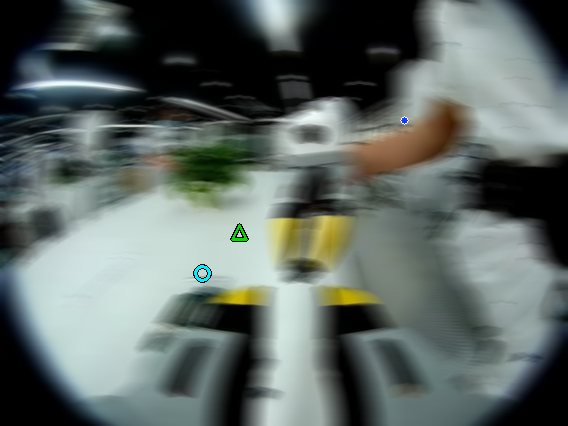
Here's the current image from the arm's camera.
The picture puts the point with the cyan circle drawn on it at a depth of 37.9 cm.
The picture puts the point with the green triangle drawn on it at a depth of 60.2 cm.
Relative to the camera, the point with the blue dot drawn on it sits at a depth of 245.0 cm.
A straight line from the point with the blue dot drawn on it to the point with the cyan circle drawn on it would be 333.1 cm long.
